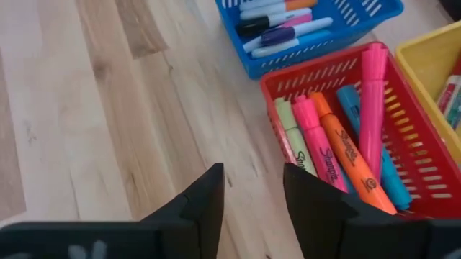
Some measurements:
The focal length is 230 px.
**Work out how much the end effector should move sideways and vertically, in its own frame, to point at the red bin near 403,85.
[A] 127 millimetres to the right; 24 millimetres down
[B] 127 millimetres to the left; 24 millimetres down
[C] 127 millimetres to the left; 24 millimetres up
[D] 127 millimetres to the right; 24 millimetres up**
D

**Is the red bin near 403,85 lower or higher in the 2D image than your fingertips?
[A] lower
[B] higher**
B

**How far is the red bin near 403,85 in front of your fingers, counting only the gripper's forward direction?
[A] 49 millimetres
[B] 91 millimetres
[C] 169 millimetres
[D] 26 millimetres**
B

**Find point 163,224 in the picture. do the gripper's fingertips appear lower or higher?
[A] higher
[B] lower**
A

